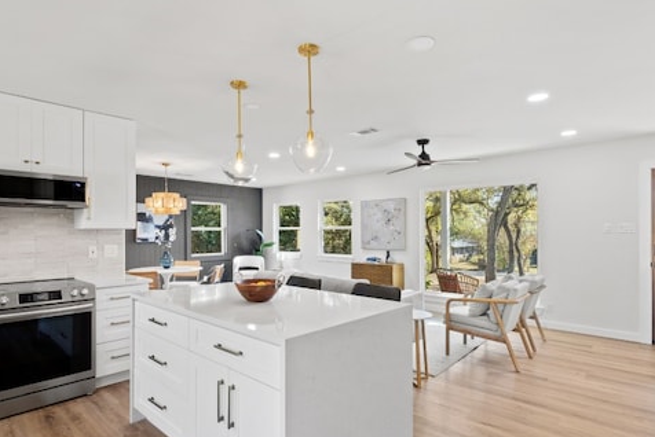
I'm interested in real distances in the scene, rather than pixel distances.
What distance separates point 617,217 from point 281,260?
6074 millimetres

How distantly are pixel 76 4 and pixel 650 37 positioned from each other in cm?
312

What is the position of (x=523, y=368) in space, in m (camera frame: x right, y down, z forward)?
(1.88, 1.46, 3.87)

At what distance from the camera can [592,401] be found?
123 inches

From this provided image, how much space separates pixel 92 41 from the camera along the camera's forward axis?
230 cm

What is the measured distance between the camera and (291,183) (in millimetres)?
8905

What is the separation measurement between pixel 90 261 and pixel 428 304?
16.6 ft

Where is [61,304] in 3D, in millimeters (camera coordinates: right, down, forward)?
(-2042, 660, 2895)

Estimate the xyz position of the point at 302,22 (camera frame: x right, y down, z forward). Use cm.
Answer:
(-14, -104, 215)

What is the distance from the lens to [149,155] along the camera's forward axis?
5563 mm

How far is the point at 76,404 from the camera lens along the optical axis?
2890 mm

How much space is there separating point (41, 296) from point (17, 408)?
823 millimetres

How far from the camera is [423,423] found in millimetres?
2715

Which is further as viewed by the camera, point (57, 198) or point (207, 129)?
point (207, 129)

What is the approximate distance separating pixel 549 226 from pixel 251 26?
494 cm

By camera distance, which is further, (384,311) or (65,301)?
(65,301)

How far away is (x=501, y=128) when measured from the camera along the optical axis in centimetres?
440

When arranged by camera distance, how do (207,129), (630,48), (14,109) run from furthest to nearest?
(207,129)
(14,109)
(630,48)

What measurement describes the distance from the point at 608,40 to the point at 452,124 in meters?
1.78

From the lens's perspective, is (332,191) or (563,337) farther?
(332,191)

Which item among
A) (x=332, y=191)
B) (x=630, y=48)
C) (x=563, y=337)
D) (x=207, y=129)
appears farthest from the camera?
(x=332, y=191)

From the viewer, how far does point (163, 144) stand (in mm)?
4915

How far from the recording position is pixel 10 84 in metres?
2.87
